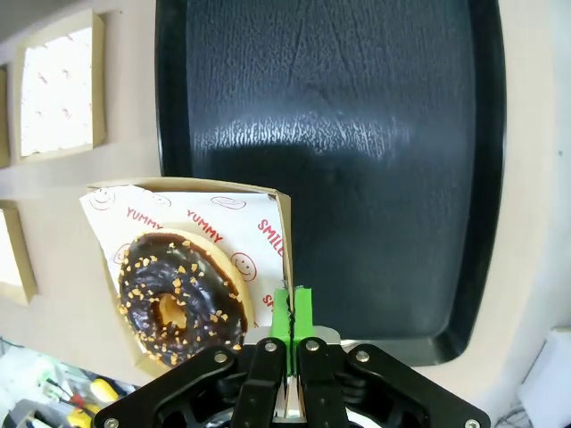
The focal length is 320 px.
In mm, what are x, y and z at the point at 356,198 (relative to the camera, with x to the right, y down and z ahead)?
(59, -19, 269)

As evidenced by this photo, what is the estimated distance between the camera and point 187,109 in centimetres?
26.3

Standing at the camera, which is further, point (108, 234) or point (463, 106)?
point (463, 106)

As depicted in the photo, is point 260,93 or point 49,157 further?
point 49,157

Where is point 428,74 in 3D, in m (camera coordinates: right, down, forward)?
(0.117, -0.120, 0.230)

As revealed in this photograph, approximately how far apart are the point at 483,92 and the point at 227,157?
0.745 feet

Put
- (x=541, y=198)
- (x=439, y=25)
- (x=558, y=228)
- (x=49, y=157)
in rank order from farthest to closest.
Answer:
(x=558, y=228) → (x=49, y=157) → (x=541, y=198) → (x=439, y=25)

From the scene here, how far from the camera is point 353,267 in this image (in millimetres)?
287

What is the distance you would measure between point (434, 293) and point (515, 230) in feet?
0.343

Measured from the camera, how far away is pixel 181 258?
0.152 metres

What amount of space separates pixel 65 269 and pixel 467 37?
0.508m

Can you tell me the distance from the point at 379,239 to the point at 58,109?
36.4cm

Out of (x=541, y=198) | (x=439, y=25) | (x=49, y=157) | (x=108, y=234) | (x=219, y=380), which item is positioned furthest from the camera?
(x=49, y=157)

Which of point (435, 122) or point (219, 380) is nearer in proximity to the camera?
point (219, 380)

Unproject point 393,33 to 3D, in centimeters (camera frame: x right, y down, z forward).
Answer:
(8.7, -15.3, 22.4)

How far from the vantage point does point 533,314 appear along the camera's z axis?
3.690 ft

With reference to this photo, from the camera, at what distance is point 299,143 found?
26.1 centimetres

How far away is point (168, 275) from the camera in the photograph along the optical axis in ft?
0.511

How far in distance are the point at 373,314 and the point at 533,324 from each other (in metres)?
1.411

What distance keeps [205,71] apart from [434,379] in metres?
0.409

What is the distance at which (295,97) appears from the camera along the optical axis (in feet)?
0.821

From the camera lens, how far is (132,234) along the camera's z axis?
0.533 ft

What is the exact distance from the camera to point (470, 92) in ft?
0.750
